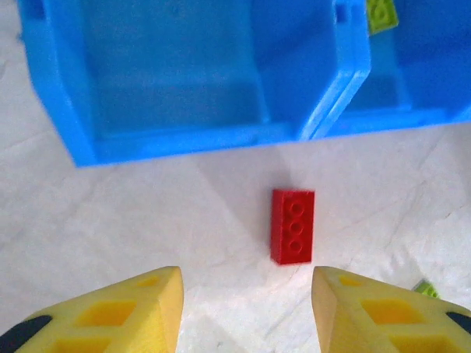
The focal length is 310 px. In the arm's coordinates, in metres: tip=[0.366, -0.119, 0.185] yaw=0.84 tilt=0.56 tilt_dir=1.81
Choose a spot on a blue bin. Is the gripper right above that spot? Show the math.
Blue bin: at (149, 68)
Going straight down, the gripper lands at: (177, 211)
Offset right in the picture ≈ -0.021 m
Offset up in the picture ≈ 0.112 m
Picture right, in the arm's axes = (cos(yaw), sin(yaw)) = (cos(0.84), sin(0.84)) = (0.667, 0.745)
Picture up, in the arm's axes = (-sin(yaw), cos(yaw)) = (-0.745, 0.667)
Move = offset right · picture right + offset up · picture up = -0.021 · (0.667, 0.745) + 0.112 · (-0.745, 0.667) = (-0.097, 0.059) m
Goal = tip + move = (0.366, -0.119) + (-0.097, 0.059) = (0.269, -0.060) m
Distance to move = √((-0.097)² + 0.059²) = 0.114 m
Lined up (within 0.02 m)? 0.114 ≥ 0.02, so no
